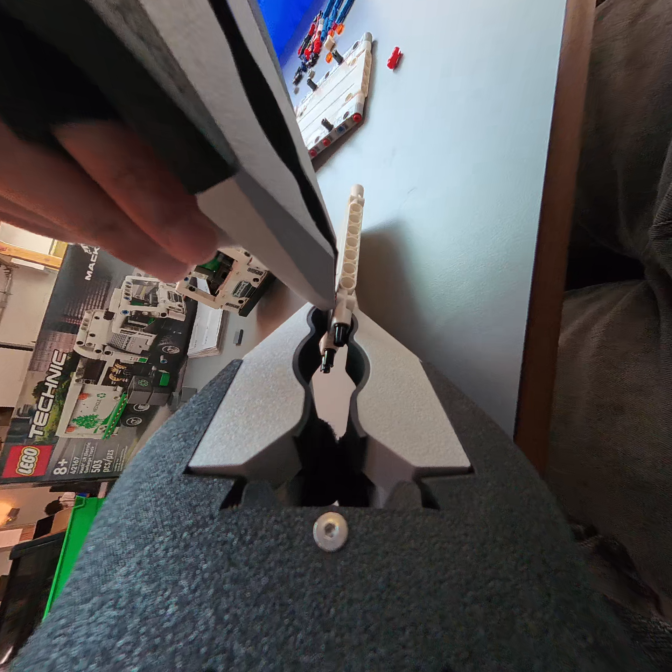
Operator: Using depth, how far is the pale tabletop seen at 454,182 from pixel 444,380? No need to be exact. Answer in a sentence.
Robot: It's about 4 inches.
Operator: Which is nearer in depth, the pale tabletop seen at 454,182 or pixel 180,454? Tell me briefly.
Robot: Pixel 180,454, by the look of it.
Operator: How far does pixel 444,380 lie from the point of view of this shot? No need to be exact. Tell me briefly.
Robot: 3 inches from the camera.
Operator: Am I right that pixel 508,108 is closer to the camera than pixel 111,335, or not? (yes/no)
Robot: yes
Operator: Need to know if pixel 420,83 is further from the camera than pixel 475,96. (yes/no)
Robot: yes
